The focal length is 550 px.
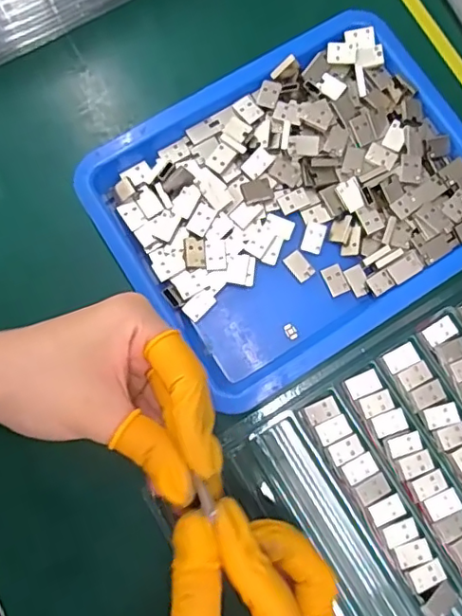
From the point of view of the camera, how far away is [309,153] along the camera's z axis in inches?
12.82

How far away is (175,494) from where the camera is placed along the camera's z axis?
0.228 m

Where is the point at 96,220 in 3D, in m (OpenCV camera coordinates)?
(-0.077, -0.051, 0.320)

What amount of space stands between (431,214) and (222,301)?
13.1 cm

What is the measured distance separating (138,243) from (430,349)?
0.183 metres

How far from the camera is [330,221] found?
330 millimetres

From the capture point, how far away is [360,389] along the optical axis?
12.34 inches

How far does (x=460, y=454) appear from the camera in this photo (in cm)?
30.7

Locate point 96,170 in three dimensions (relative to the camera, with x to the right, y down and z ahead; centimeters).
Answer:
(-7.8, -8.1, 32.4)

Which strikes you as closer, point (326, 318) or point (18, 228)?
point (326, 318)

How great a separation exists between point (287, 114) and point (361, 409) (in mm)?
180

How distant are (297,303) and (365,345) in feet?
0.156

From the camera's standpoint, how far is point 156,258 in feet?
1.065

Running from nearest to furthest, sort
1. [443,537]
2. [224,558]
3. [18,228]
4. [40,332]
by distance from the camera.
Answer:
[224,558] < [40,332] < [443,537] < [18,228]

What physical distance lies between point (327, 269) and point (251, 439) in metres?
0.108

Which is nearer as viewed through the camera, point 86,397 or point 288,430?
point 86,397

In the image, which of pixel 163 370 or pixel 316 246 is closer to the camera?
pixel 163 370

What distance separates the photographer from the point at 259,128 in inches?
12.84

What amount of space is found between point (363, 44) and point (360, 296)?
0.515 feet

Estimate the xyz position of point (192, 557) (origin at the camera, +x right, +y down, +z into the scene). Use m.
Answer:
(-0.015, 0.097, 0.222)

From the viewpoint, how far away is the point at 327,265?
327mm

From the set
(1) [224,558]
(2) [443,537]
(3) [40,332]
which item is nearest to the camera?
(1) [224,558]

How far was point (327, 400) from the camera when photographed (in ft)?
1.019
